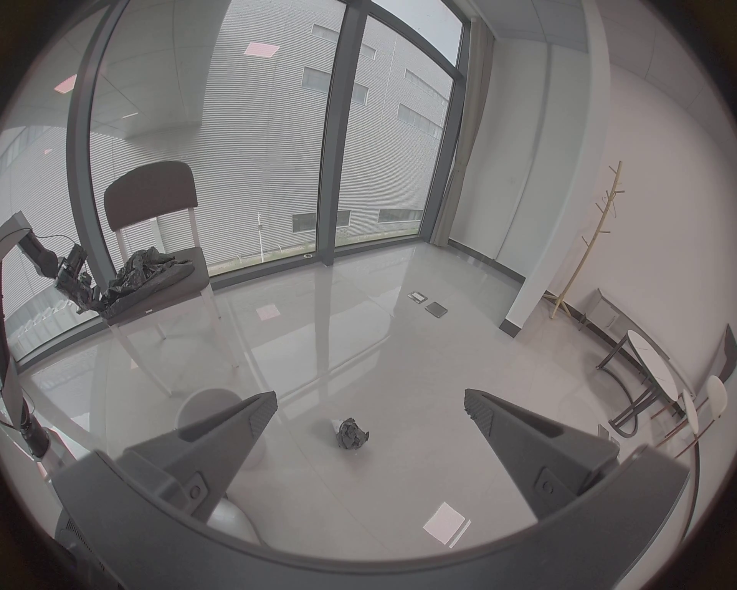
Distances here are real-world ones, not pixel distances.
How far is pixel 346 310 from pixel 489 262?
203.8 cm

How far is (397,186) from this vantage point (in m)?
1.808

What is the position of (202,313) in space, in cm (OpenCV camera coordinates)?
(-96.0, 10.7, 93.5)

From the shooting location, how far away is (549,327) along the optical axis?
138.6 centimetres

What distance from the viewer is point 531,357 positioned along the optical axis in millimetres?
1063

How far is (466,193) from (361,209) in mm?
1441

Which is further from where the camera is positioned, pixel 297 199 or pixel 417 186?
pixel 417 186

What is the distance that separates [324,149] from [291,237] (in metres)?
0.677

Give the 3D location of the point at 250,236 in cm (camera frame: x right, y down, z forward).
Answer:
(-79.1, -39.1, 118.8)

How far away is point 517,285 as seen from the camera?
1.956 metres

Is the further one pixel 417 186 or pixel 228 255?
pixel 417 186

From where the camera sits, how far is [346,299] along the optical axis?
1.277m

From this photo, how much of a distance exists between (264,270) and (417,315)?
3.600ft

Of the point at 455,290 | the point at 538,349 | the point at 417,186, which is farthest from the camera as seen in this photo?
the point at 417,186

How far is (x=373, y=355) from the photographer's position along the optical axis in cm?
94.4

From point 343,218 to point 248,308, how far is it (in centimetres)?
103.6

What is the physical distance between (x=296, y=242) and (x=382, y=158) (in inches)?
40.64

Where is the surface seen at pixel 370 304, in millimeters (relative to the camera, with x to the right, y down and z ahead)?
(14, 60, 1268)

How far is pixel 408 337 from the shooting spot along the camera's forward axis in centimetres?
108.6

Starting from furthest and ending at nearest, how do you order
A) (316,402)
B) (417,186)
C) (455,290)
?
(417,186)
(455,290)
(316,402)

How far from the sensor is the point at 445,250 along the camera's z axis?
2392 millimetres

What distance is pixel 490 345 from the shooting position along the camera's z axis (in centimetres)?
111.4

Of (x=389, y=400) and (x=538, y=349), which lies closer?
(x=389, y=400)
